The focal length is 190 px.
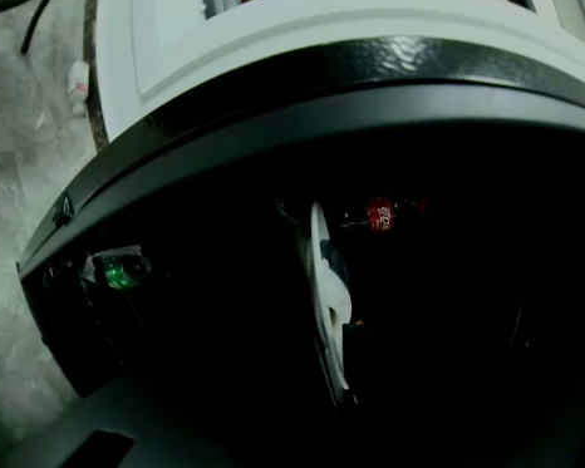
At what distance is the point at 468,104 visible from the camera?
3.6 centimetres

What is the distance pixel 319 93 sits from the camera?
0.045m

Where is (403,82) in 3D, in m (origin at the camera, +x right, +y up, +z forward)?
(0.030, 0.044, 0.040)

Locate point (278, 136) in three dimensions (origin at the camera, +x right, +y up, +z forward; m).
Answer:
(-0.004, 0.026, 0.047)

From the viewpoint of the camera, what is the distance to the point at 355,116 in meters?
0.043

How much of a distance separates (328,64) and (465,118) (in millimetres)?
45

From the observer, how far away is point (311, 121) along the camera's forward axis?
0.045m

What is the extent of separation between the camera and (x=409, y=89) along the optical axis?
0.040 meters

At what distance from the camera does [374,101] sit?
0.136 feet

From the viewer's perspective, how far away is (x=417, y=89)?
3.9cm

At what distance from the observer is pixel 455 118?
0.038 m
